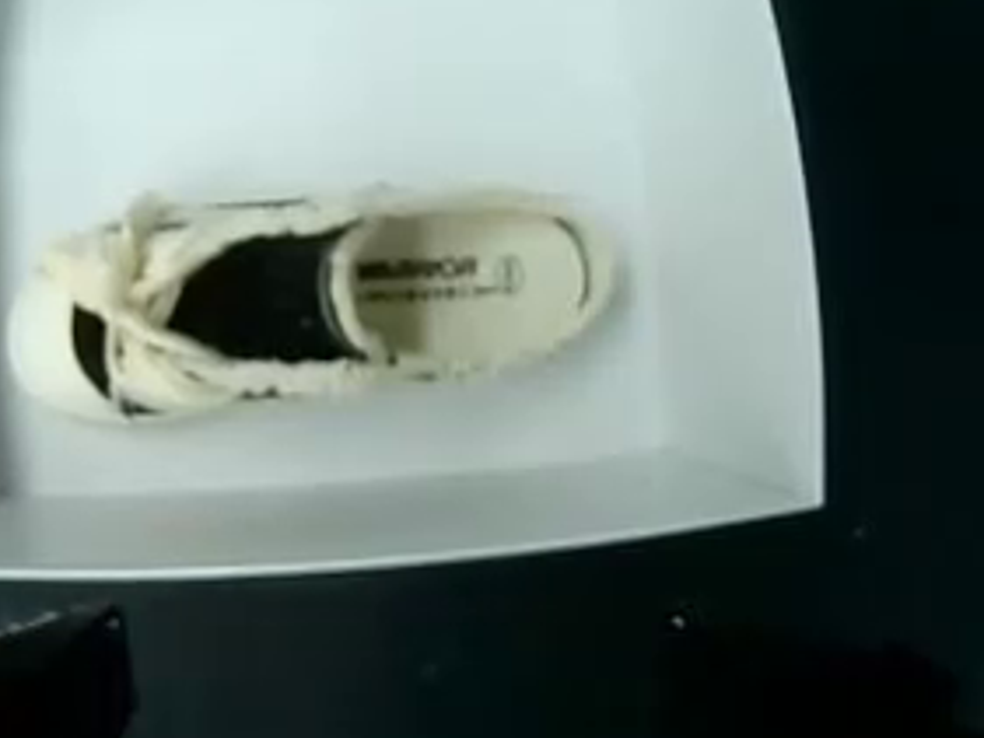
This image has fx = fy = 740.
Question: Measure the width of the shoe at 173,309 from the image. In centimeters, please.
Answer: 6.9cm

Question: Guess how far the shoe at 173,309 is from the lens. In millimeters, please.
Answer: 279mm

